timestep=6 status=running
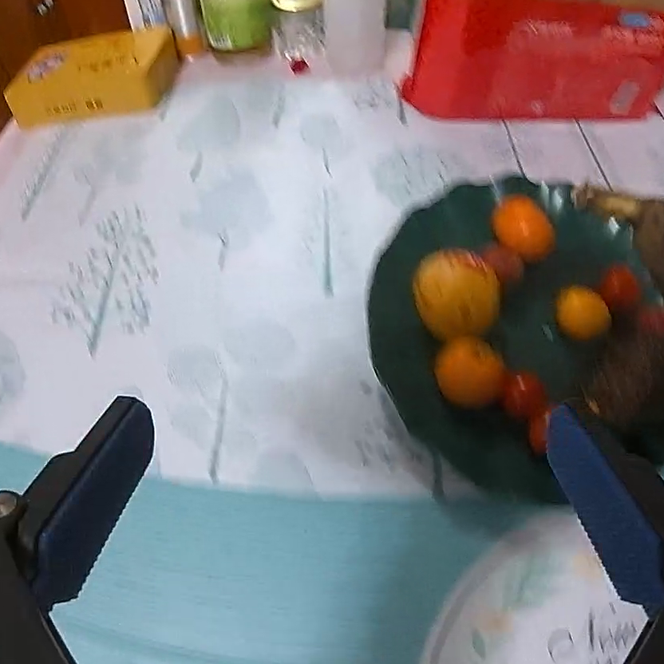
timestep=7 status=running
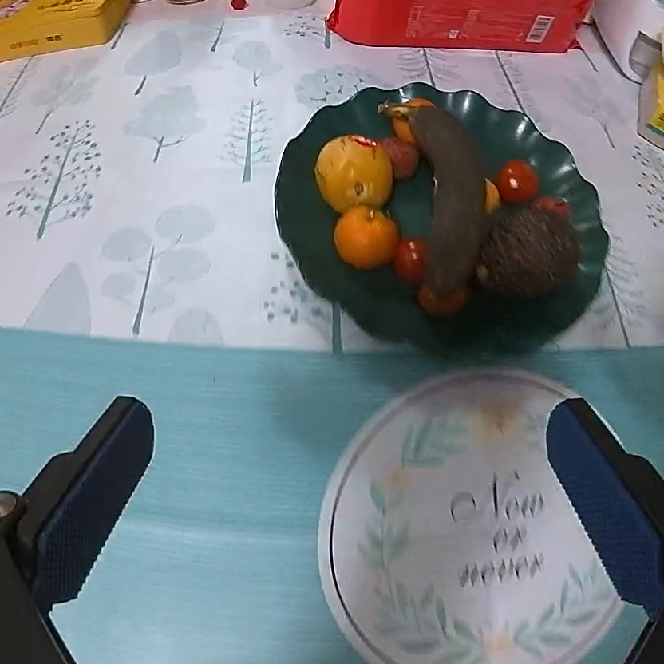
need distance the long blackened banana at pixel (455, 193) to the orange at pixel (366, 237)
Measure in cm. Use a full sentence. Measured in 3D, the distance from the long blackened banana at pixel (455, 193) to the orange at pixel (366, 237) is 6.2 centimeters.
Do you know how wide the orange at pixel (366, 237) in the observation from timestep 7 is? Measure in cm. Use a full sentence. The physical width of the orange at pixel (366, 237) in the observation from timestep 7 comes out to 4.1 centimeters.
